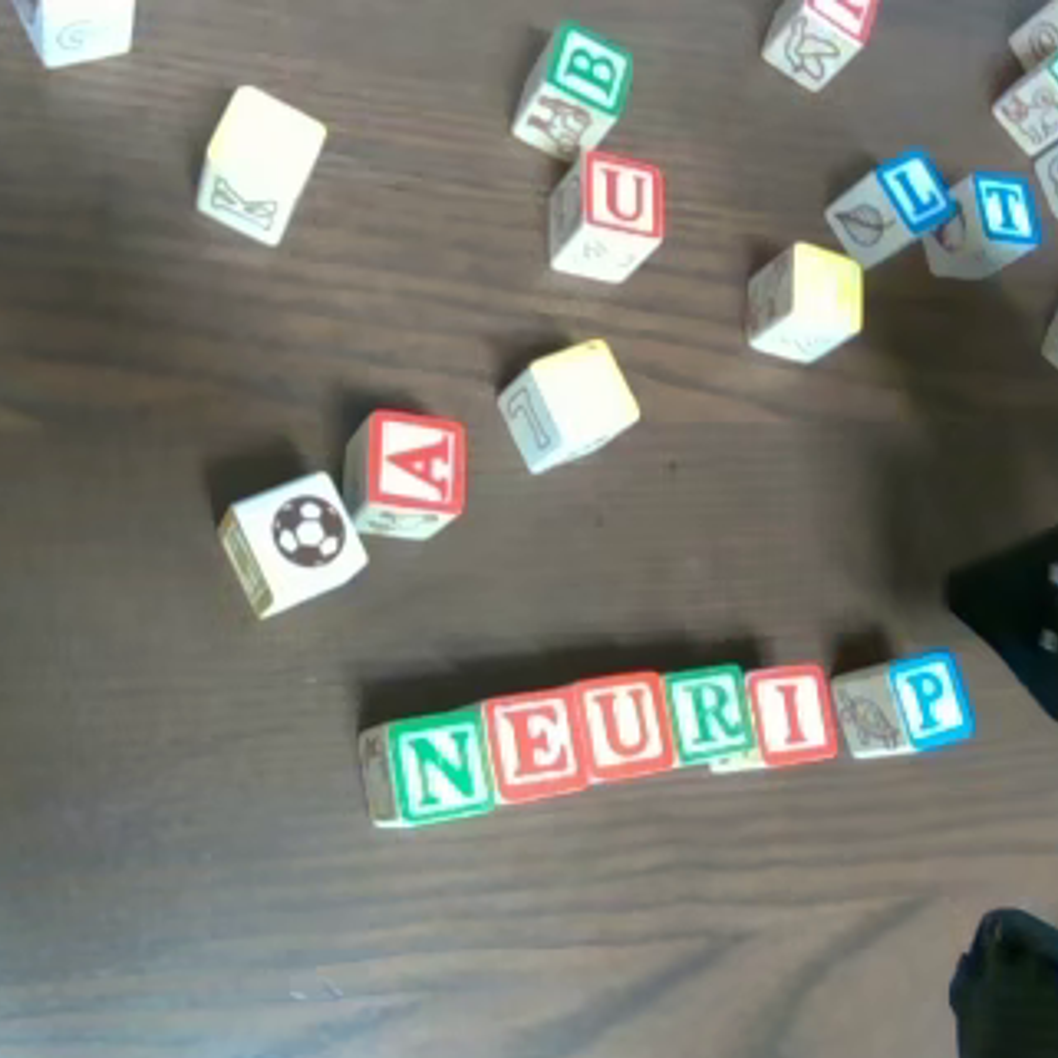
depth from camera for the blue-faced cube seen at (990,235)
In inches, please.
16.7 inches.
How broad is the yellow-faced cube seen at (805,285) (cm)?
4.0 centimetres.
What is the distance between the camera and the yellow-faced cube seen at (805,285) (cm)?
38.5 centimetres.
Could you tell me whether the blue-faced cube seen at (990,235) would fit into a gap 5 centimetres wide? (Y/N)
Y.
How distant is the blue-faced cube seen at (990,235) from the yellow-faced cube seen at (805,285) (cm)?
10.1 centimetres.
